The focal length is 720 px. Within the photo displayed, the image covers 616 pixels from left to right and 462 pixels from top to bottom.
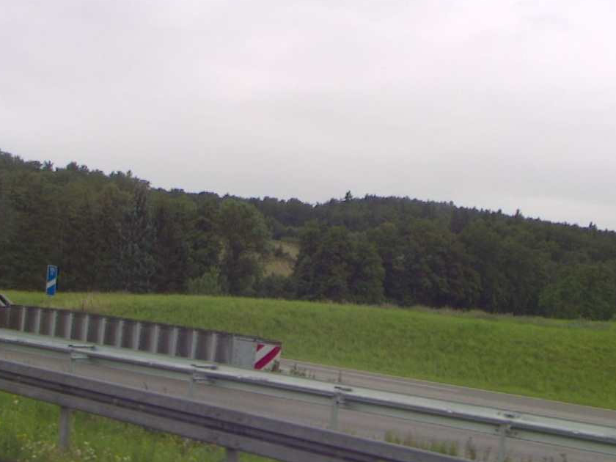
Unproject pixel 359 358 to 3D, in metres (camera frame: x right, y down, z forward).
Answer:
(2.24, 5.29, 30.98)

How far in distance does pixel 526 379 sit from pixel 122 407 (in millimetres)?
24509

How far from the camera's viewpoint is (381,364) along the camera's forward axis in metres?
30.3

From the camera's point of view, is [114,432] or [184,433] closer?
[184,433]

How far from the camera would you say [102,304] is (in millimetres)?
39612

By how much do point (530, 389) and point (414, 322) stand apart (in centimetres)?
848

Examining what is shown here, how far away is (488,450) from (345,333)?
2401 cm

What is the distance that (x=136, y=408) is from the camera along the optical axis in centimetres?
626

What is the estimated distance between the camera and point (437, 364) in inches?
1181

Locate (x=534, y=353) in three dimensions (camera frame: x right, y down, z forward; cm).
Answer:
(960, 502, 3054)

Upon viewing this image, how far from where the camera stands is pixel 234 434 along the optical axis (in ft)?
18.5

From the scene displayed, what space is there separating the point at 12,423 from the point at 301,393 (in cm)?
357

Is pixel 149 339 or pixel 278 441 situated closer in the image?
pixel 278 441

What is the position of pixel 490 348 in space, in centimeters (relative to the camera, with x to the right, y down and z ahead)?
(796, 491, 3132)

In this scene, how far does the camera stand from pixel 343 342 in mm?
32956

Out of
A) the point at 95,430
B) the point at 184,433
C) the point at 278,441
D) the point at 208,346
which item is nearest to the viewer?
the point at 278,441

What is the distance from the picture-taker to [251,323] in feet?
117

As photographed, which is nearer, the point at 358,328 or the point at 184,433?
the point at 184,433

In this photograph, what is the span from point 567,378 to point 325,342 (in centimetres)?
1049

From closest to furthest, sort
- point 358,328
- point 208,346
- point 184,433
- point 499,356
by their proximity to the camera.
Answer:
1. point 184,433
2. point 208,346
3. point 499,356
4. point 358,328

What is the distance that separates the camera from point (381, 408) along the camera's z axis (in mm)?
8780

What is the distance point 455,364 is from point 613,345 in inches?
280

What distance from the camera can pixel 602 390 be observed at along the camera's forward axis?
88.9ft
